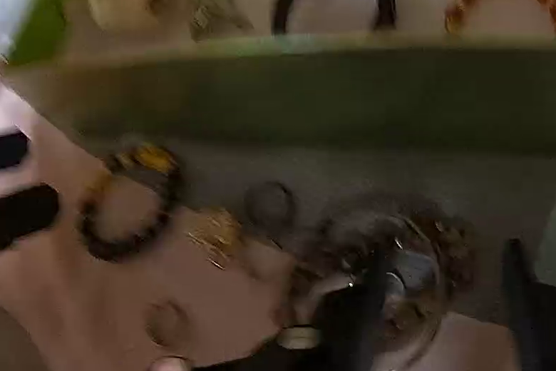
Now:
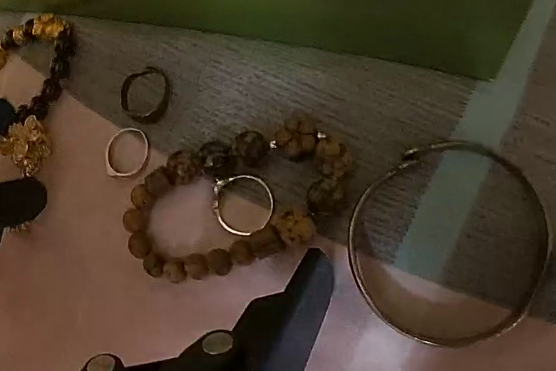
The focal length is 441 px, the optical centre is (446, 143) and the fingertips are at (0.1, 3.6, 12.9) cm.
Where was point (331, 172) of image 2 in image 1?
[456, 258]
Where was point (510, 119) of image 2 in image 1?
out of view
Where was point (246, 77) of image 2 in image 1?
[361, 184]
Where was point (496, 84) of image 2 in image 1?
out of view
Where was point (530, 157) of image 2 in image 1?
out of view
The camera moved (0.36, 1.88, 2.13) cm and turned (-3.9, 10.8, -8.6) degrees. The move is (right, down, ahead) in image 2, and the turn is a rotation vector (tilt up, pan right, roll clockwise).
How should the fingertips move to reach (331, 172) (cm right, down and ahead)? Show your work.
In image 1: (456, 258)
Lens distortion: small
Corrected for the turn = (456, 258) rotated by (3.9, -10.8, 8.6) degrees = (358, 222)
Shift in y = 222 - 172 = 50 px
Pixels from centre = 222 - 143 = 79 px
Depth = (focal length * move down - pixels from centre * move ahead) / shift = (441 * 1.88 - 79 * 2.13) / 50 = (829.08 - 168.27) / 50 = 660.81 / 50 = 13.2 cm
Right of the camera = (x - centre x) * depth / focal length = (331 - 446) * 13.2 / 441 = -3.4 cm
Down from the camera = (y - centre y) * depth / focal length = (172 - 143) * 13.2 / 441 = 0.9 cm
Offset = (right, down, depth) - fingertips = (-3.4, 0.9, 13.2) - (0.1, 3.6, 12.9) = (-3.5, -2.7, 0.3) cm
Between the fingers? no
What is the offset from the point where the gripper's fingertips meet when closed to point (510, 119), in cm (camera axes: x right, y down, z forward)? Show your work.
In image 1: out of view, so can't triangulate
Depth by eye: about 14.2 cm
Right of the camera = (x - centre x) * depth / focal length = (510 - 446) * 14.2 / 441 = 2.1 cm
Down from the camera = (y - centre y) * depth / focal length = (119 - 143) * 14.2 / 441 = -0.8 cm
Offset = (right, down, depth) - fingertips = (2.1, -0.8, 14.2) - (0.1, 3.6, 12.9) = (2.0, -4.4, 1.3) cm
Between the fingers? no
